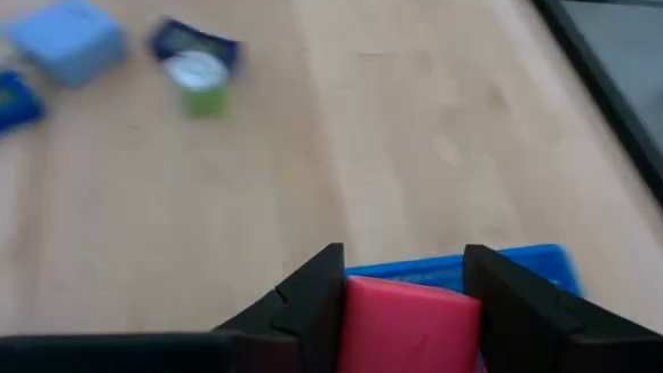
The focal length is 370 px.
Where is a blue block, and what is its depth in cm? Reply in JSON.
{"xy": [69, 37], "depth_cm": 24.9}
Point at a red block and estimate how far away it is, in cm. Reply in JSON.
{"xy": [408, 346], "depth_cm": 7.9}
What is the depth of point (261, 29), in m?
0.33
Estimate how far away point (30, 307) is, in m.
0.20
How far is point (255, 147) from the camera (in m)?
0.28
